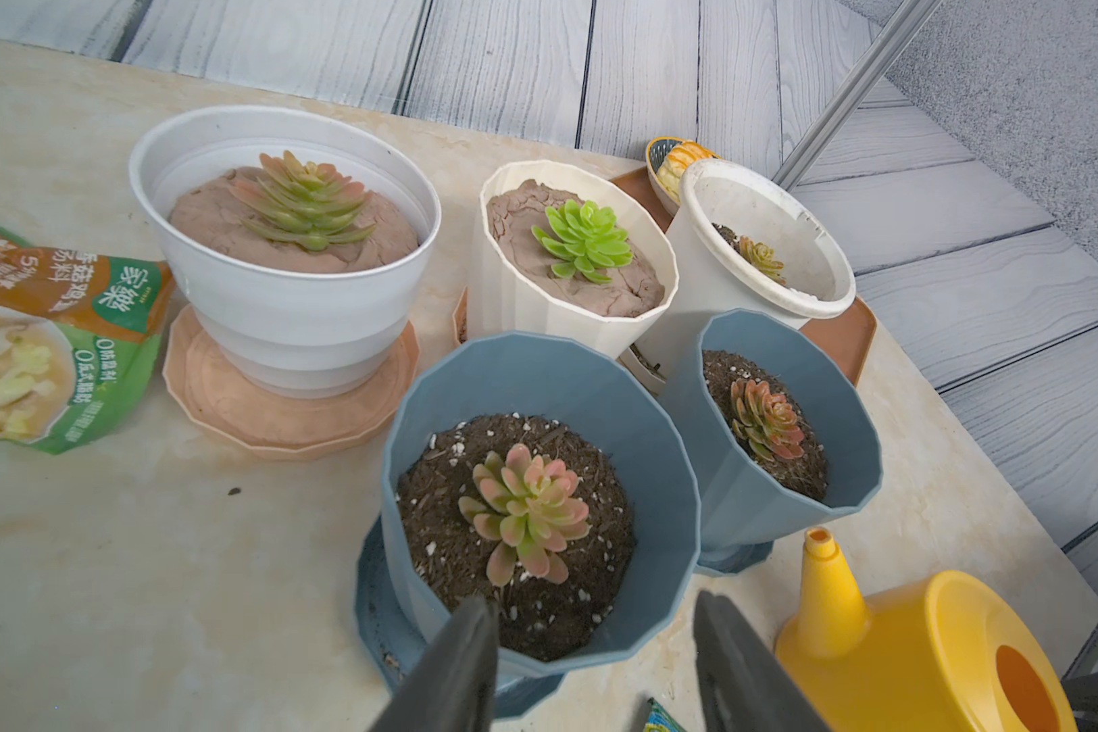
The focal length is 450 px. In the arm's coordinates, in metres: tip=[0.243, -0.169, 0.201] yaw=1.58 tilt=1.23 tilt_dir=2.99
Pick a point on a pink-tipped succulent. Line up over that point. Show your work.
Pink-tipped succulent: pixel (524, 514)
Spot straight below the gripper: (426, 707)
Error right in the image ≈ 0.017 m
Error up in the image ≈ 0.060 m
Image right, in the arm's axes = (cos(yaw), sin(yaw)) = (cos(1.58), sin(1.58)) = (-0.009, 1.000)
Image up, in the arm's axes = (-sin(yaw), cos(yaw)) = (-1.000, -0.009)
Move = error right × image right + error up × image up = 0.017 × (-0.009, 1.000) + 0.060 × (-1.000, -0.009) = (-0.060, 0.016) m
Goal = tip + move = (0.243, -0.169) + (-0.060, 0.016) = (0.183, -0.153) m
Distance to move = √((-0.060)² + 0.016²) = 0.062 m
Lined up before the move (within 0.02 m)? 0.062 ≥ 0.02, so no
